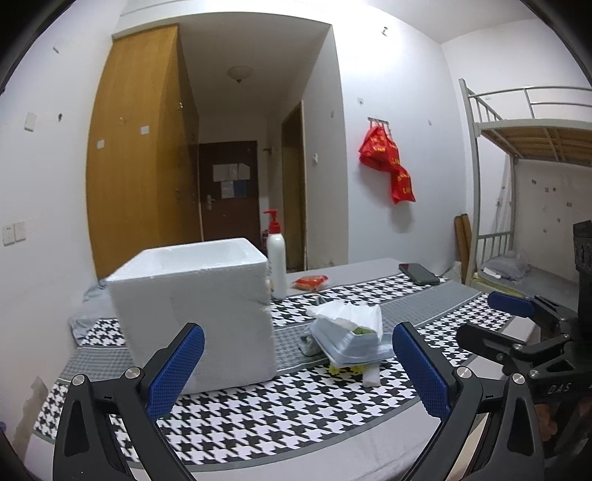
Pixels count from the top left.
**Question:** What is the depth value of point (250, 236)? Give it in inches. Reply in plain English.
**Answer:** The distance between the lens and point (250, 236) is 158.2 inches.

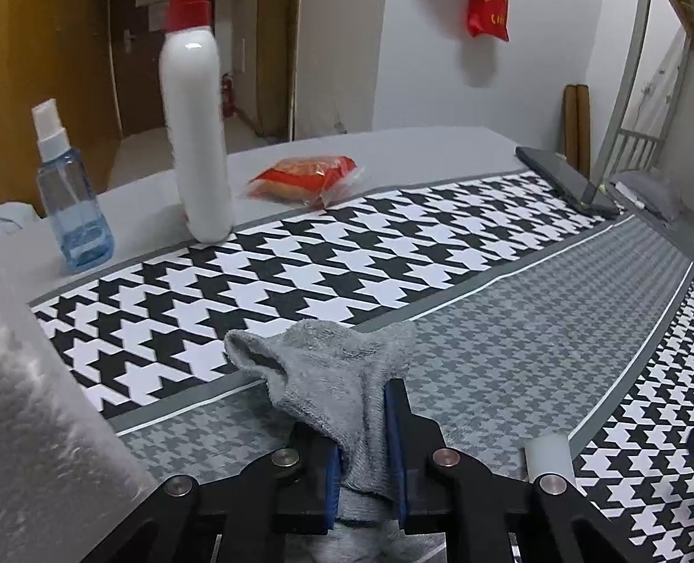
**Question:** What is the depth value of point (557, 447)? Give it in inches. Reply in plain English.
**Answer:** The distance between the lens and point (557, 447) is 4.7 inches.

